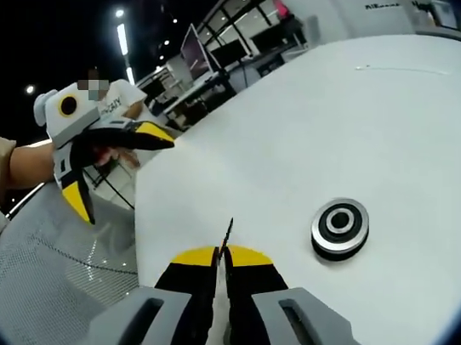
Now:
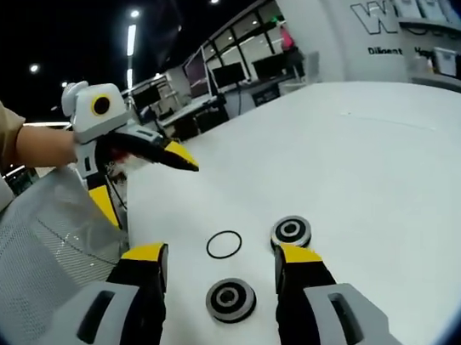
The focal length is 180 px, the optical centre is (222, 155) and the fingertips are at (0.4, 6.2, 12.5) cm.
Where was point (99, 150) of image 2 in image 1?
[75, 151]
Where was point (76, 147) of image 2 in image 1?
[53, 153]
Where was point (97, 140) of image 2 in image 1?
[72, 141]
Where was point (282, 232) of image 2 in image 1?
[329, 226]
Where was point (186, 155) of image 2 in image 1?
[160, 132]
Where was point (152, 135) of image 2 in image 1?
[124, 122]
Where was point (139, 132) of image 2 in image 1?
[113, 122]
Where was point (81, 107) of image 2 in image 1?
[49, 113]
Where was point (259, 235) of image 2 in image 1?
[293, 231]
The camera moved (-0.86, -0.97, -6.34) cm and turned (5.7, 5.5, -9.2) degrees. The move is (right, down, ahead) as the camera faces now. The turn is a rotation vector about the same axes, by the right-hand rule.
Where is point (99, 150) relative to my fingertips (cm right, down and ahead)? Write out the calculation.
In image 1: (75, 151)
Lens distortion: too large to triangulate
Estimated depth ≈ 19.8 cm
Right of the camera ≈ -16.3 cm
Down from the camera ≈ -0.7 cm
Offset = (right, down, depth) − fingertips = (-16.3, -0.7, 19.8) − (0.4, 6.2, 12.5) = (-16.7, -6.9, 7.3) cm
Between the fingers? no
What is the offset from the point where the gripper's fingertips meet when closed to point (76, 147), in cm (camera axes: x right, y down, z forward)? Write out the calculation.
In image 1: (53, 153)
Lens distortion: too large to triangulate
Estimated depth ≈ 17.7 cm
Right of the camera ≈ -19.0 cm
Down from the camera ≈ -1.1 cm
Offset = (right, down, depth) − fingertips = (-19.0, -1.1, 17.7) − (0.4, 6.2, 12.5) = (-19.4, -7.3, 5.2) cm
Between the fingers? no
